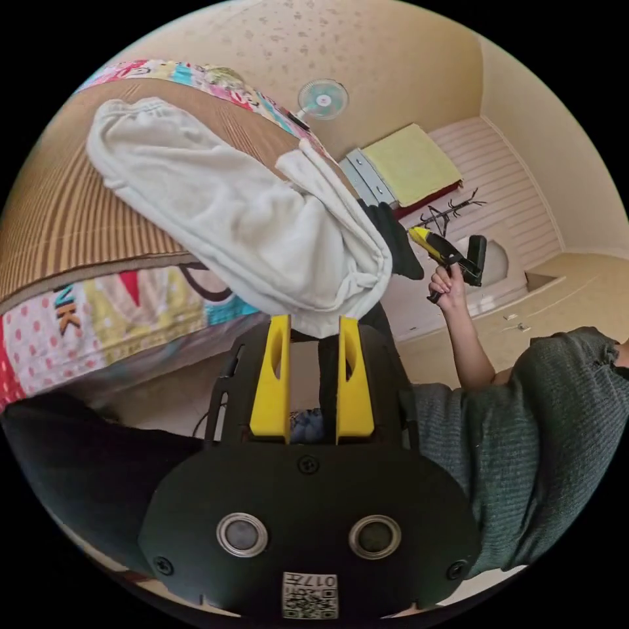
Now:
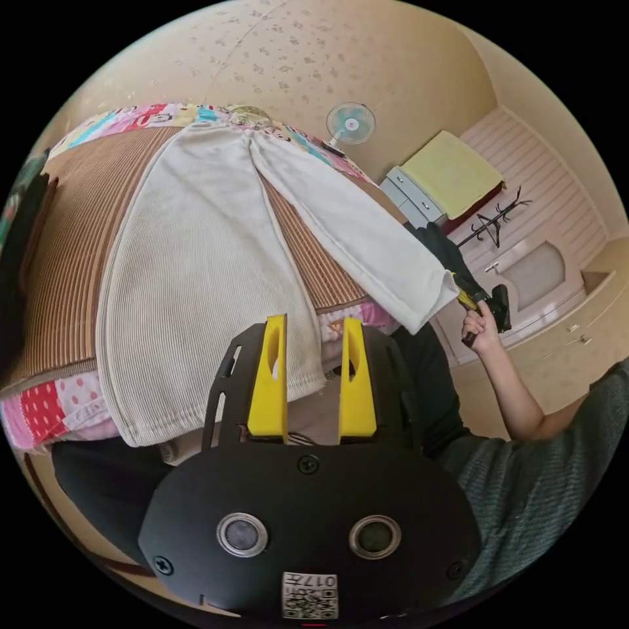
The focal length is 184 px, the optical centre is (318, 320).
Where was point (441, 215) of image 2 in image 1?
[393, 201]
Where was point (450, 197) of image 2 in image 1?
[405, 186]
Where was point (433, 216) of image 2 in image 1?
[385, 200]
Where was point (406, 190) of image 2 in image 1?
[363, 172]
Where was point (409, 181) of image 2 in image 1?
[368, 165]
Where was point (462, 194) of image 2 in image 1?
[417, 185]
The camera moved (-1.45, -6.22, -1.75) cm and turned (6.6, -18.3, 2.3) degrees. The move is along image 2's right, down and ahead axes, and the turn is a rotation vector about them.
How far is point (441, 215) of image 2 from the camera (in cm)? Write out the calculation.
Match in image 1: (393, 201)
Lens distortion: too large to triangulate
Depth ≈ 161.9 cm
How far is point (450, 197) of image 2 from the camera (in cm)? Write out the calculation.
Match in image 1: (405, 186)
Lens distortion: too large to triangulate
Depth ≈ 152.9 cm
